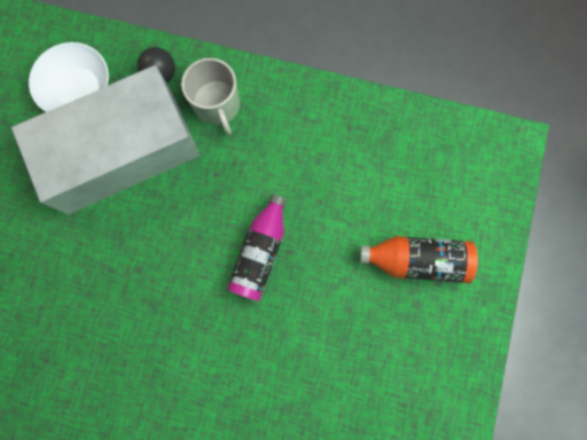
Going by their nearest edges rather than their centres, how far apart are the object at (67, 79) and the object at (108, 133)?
0.7 cm
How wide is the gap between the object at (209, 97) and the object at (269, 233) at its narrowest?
12.8 cm
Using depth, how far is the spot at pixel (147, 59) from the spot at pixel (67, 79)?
17.8 cm
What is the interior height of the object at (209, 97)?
7.4 cm
